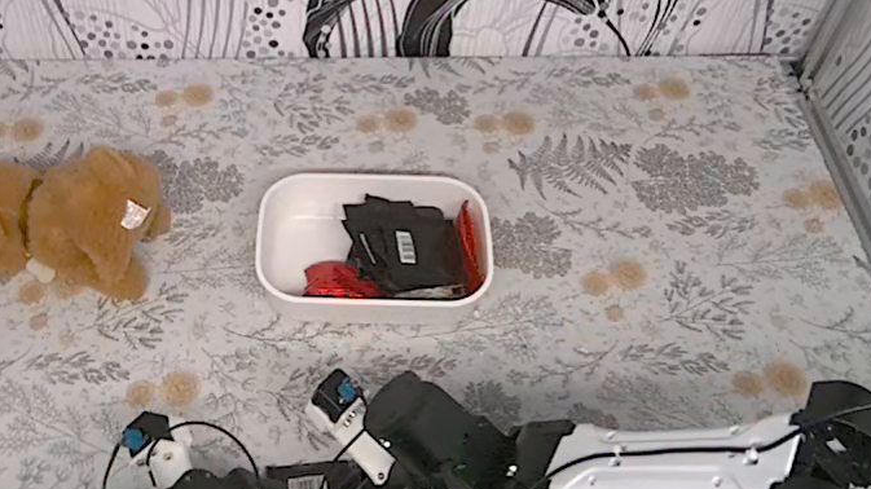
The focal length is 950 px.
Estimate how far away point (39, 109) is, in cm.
119.8
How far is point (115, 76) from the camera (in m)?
1.24
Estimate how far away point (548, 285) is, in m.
1.03
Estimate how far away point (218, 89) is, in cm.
121.7
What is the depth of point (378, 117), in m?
1.19
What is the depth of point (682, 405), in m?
0.94
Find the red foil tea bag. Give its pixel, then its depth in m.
(321, 277), 1.002 m
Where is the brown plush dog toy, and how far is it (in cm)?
(91, 221), 94.3 cm
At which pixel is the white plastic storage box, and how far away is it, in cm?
(298, 216), 106.7 cm
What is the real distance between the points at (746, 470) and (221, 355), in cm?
57.4
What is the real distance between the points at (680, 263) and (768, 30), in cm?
39.0
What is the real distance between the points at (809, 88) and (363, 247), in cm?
70.7
